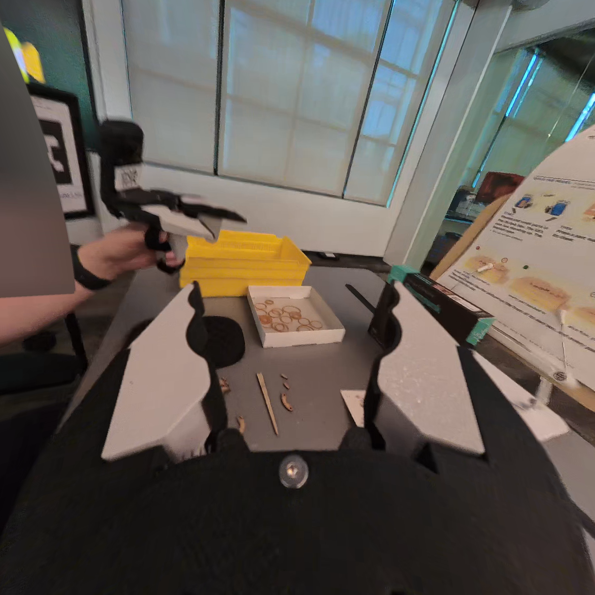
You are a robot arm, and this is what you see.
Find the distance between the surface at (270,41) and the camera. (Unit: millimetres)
2289 millimetres
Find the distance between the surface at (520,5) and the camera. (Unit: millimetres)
2327 millimetres
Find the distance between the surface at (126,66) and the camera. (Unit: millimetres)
2005 millimetres
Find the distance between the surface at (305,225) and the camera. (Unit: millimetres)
3185 millimetres
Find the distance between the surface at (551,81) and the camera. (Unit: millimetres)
3337 millimetres
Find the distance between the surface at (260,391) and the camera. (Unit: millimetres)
378 millimetres
